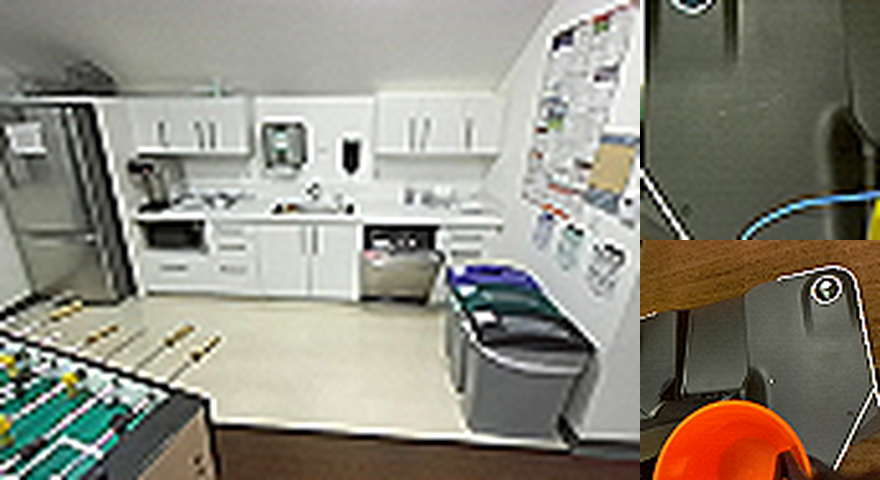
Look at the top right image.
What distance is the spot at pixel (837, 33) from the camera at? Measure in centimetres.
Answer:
About 46.5 centimetres.
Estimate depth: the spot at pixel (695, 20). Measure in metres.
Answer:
0.439 metres, roughly.
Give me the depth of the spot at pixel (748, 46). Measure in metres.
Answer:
Roughly 0.447 metres from the viewpoint.
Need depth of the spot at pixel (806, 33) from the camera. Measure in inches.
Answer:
I'd say 18.1 inches.
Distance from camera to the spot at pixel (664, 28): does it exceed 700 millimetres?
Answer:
No
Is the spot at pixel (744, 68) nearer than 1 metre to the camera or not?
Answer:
Yes
